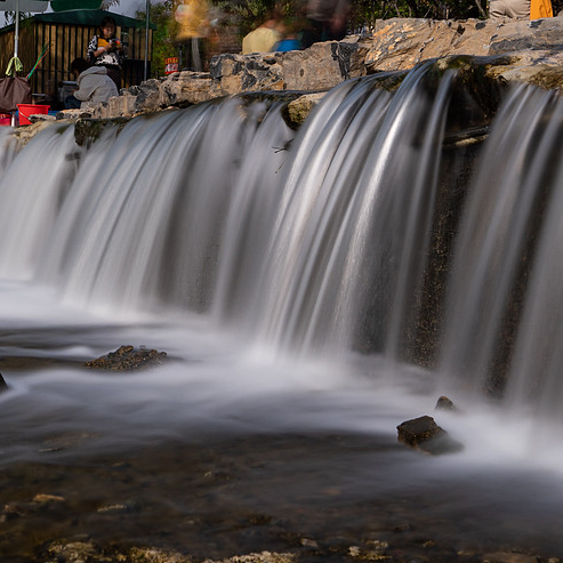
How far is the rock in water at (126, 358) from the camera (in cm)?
414.5
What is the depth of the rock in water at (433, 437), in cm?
293.2
